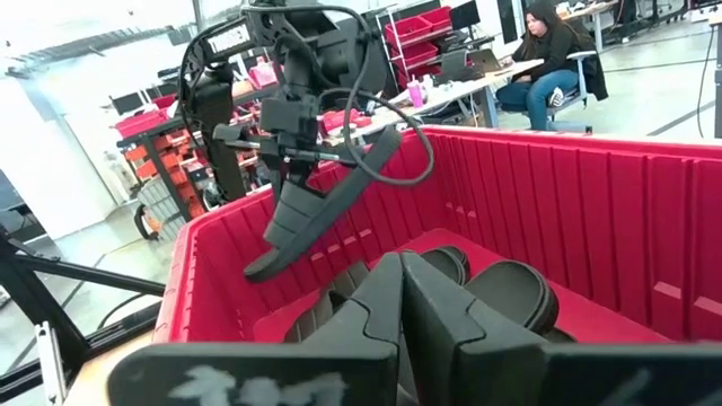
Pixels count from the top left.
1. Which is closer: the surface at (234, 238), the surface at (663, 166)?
the surface at (663, 166)
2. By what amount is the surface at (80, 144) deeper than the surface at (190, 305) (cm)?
about 472.0 centimeters
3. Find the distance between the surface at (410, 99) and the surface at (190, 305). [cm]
about 264.7 centimeters
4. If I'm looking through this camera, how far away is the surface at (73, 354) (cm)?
about 67.4 centimeters
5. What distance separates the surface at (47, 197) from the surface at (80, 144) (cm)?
about 85.4 centimeters
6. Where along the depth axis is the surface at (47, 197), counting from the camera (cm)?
about 499.6 centimeters
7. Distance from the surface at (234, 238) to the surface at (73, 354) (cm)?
about 43.9 centimeters
